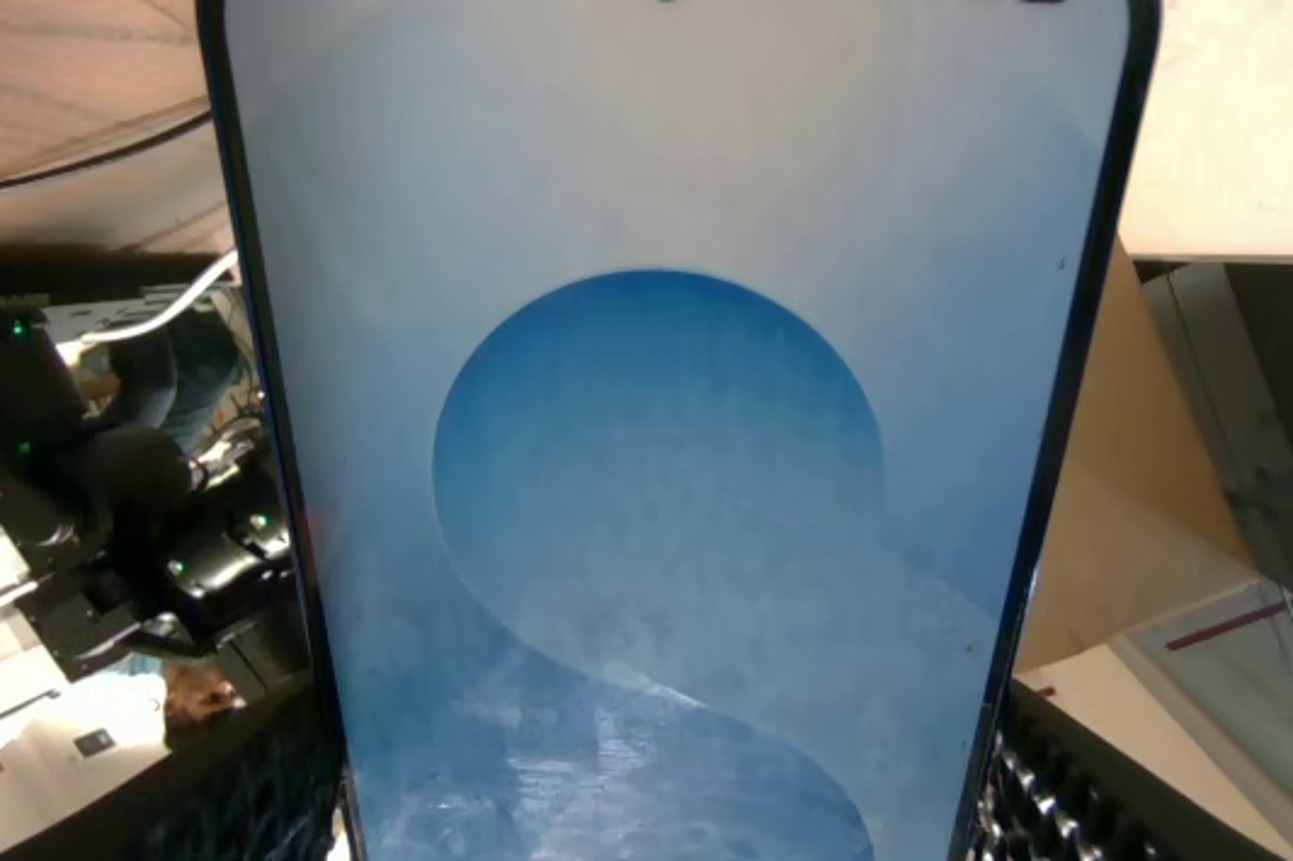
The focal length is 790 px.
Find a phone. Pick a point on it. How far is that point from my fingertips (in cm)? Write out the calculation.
Where the fingertips would meet: at (655, 716), depth: about 9.5 cm
Phone: at (675, 246), depth: about 6.9 cm
Forward = object depth - fingertip depth = 6.9 - 9.5 = -2.6 cm
Right of the fingertips: about 0.2 cm
Down from the fingertips: about -5.0 cm
Total distance = sqrt(forward^2 + right^2 + down^2) = sqrt((-2.6)^2 + 0.2^2 + (-5.0)^2) = 5.6 cm
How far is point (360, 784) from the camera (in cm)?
9.1
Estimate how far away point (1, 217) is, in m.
0.372
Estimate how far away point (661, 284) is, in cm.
7.0
